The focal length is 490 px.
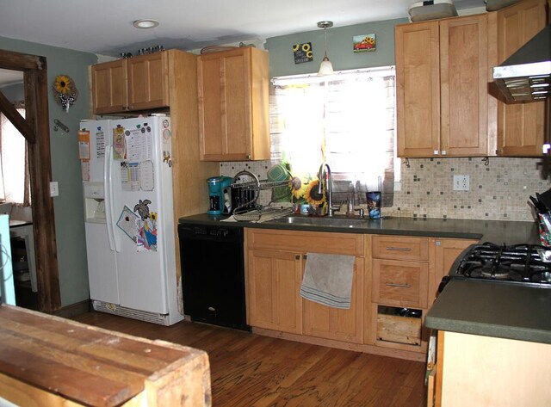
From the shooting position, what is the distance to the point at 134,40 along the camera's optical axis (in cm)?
403

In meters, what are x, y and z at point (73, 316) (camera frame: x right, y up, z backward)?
(-1.78, -0.99, -4.31)

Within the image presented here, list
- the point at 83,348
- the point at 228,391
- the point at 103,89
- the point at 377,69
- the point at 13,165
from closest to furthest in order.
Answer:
the point at 83,348 < the point at 228,391 < the point at 377,69 < the point at 103,89 < the point at 13,165

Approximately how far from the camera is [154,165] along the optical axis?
12.4ft

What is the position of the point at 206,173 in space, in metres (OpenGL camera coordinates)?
(-0.61, 0.26, -4.28)

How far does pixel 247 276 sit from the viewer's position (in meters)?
3.67

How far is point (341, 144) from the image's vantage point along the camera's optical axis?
12.6 feet

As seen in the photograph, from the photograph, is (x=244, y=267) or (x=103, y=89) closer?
(x=244, y=267)

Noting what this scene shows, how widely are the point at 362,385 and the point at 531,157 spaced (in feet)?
5.87

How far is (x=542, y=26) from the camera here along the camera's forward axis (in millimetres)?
2611

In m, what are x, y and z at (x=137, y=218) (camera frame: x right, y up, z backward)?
(-1.11, -0.12, -3.94)

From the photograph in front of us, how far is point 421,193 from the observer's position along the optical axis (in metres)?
3.56

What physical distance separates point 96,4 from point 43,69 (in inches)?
50.5

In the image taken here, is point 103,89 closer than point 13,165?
Yes

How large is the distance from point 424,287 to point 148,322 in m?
2.26

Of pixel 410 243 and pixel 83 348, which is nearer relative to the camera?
pixel 83 348

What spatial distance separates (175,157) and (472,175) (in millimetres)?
2238

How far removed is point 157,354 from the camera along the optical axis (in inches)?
34.2

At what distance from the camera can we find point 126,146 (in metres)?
3.93

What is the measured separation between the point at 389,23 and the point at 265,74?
1.04 m

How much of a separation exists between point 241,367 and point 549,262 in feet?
6.40

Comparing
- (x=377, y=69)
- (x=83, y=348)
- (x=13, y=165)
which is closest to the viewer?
(x=83, y=348)

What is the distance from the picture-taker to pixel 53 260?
4.17 meters
